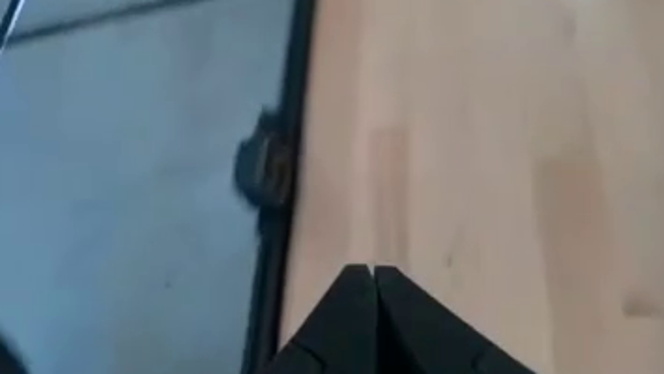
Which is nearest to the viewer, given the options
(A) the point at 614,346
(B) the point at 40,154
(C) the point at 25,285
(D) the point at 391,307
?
(D) the point at 391,307

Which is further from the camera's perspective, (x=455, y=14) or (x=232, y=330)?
(x=232, y=330)

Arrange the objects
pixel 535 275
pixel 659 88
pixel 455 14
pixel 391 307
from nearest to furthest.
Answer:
pixel 391 307 → pixel 535 275 → pixel 659 88 → pixel 455 14

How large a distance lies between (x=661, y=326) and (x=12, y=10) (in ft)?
9.036

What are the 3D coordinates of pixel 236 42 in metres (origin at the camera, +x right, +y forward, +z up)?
(-0.307, 1.947, 0.466)

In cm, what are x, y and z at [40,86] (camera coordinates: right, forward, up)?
(-105.3, 216.1, 36.1)

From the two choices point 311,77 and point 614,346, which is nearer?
point 614,346

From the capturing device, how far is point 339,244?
48.0 cm

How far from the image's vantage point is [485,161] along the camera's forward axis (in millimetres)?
477

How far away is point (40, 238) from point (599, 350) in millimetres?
1745

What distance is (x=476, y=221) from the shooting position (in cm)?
45.3

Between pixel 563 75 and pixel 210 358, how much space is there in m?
1.073

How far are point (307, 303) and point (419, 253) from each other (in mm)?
93

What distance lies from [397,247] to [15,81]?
2193 mm

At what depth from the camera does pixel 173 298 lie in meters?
1.532

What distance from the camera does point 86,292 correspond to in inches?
64.03

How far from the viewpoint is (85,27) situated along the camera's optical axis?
7.441 ft

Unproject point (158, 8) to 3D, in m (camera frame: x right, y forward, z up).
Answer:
(-0.629, 2.179, 0.646)

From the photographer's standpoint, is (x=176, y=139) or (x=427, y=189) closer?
(x=427, y=189)

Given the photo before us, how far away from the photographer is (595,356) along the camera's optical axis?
0.382 metres

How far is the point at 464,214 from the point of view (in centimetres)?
45.9

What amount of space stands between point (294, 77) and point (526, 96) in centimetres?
21.7

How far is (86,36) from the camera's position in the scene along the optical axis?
7.308 ft
